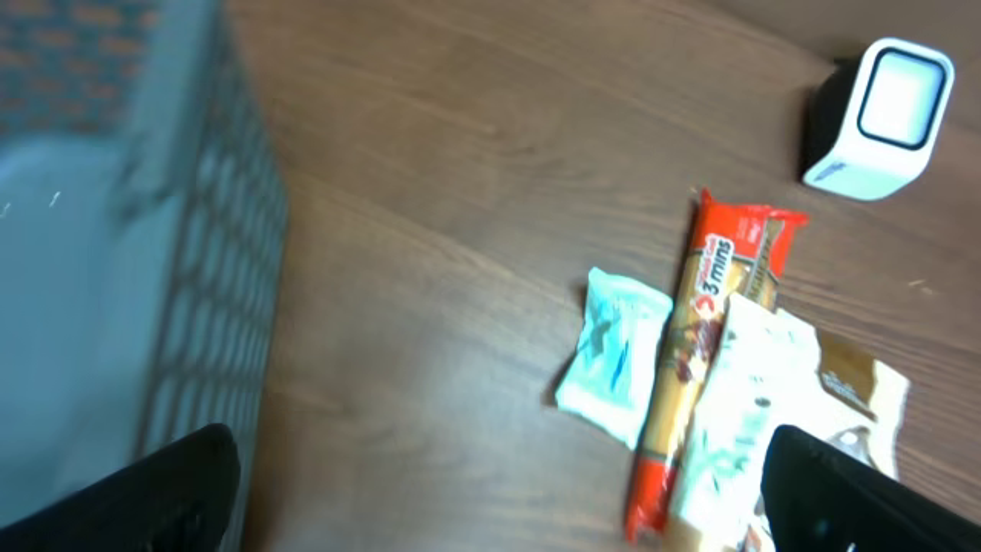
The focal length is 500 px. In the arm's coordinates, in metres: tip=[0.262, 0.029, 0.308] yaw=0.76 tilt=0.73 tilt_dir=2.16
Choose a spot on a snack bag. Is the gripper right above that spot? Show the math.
Snack bag: at (744, 232)
Going straight down, the gripper lands at: (430, 419)
Gap right in the picture ≈ 0.263 m
Gap up in the picture ≈ 0.159 m
Picture right, in the arm's axes = (cos(yaw), sin(yaw)) = (cos(0.76), sin(0.76)) = (0.725, 0.689)
Picture up, in the arm's axes = (-sin(yaw), cos(yaw)) = (-0.689, 0.725)
Move = gap right * picture right + gap up * picture up = 0.263 * (0.725, 0.689) + 0.159 * (-0.689, 0.725) = (0.081, 0.296) m
New position = tip + move = (0.262, 0.029) + (0.081, 0.296) = (0.343, 0.325) m
Distance to move = sqrt(0.081^2 + 0.296^2) = 0.307 m
Lined up (within 0.02 m)? 0.307 >= 0.02, so no
